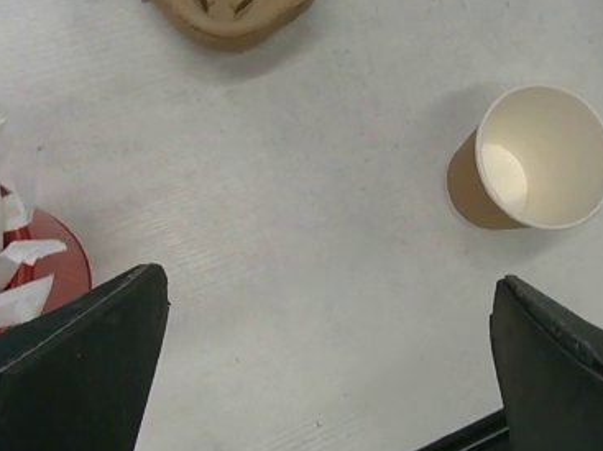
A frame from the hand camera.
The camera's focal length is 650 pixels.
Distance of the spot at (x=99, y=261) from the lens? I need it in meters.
0.411 meters

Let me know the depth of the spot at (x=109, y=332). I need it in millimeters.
118 millimeters

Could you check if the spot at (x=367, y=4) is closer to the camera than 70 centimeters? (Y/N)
Y

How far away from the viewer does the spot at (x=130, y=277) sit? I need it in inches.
5.4 inches

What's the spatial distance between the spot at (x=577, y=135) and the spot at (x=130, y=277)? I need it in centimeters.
33.3 centimeters

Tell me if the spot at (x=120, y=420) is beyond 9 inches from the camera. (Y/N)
N

